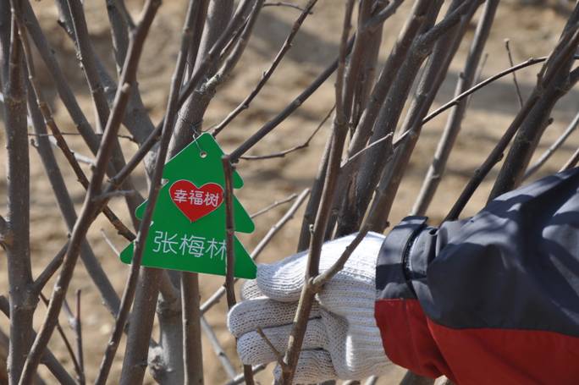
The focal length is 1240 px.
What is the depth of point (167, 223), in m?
0.850
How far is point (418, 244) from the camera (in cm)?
85.9
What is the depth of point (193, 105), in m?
0.896
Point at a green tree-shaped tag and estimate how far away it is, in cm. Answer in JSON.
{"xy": [195, 215], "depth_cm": 85.5}
